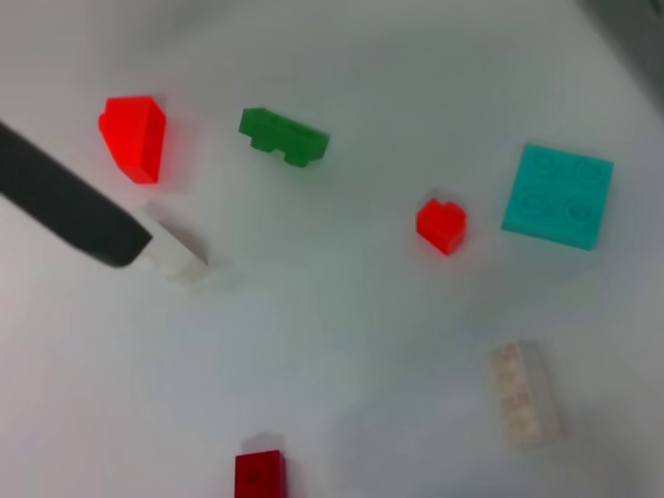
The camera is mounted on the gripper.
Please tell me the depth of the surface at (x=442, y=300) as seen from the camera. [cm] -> 22.6cm
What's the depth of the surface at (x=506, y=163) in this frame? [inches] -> 9.4in
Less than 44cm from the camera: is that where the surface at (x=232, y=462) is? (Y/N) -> Y
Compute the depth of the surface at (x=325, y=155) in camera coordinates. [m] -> 0.251m
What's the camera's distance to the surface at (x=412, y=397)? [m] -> 0.216m
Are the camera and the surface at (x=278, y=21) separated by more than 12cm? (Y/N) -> Y
